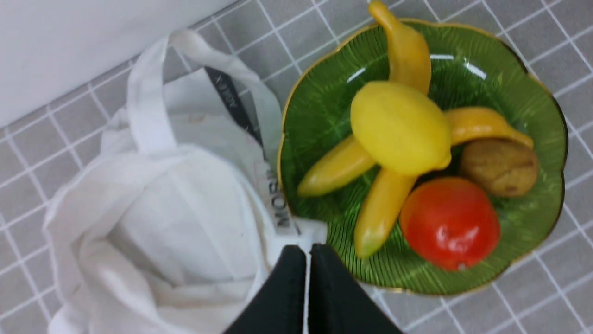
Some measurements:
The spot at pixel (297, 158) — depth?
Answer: 397mm.
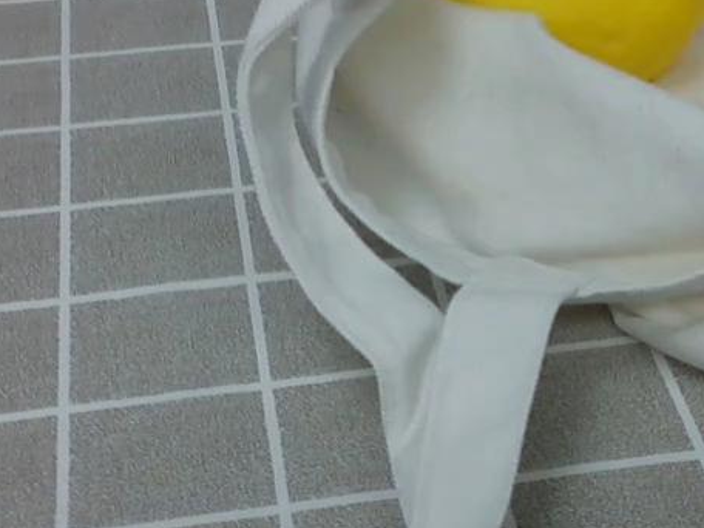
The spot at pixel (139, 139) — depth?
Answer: 401mm.
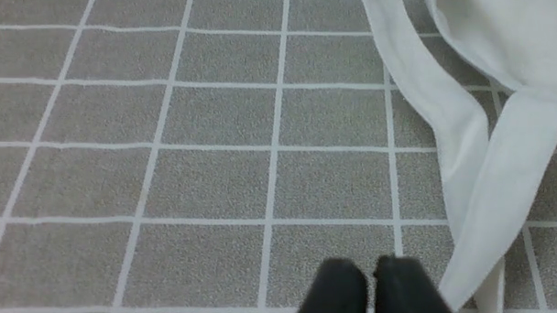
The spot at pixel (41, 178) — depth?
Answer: 316mm.
